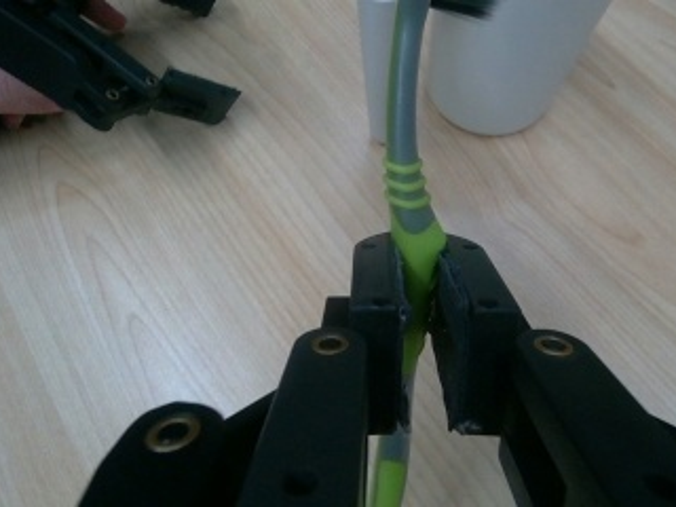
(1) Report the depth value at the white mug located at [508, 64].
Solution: 19.3 centimeters
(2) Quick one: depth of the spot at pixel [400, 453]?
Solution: 11.1 centimeters
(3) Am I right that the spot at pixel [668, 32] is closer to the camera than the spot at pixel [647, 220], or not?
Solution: no
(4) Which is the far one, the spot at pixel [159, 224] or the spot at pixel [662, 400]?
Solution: the spot at pixel [159, 224]
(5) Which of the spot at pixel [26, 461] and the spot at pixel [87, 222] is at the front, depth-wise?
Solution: the spot at pixel [26, 461]
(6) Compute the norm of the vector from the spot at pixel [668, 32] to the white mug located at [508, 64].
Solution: 15.2 centimeters
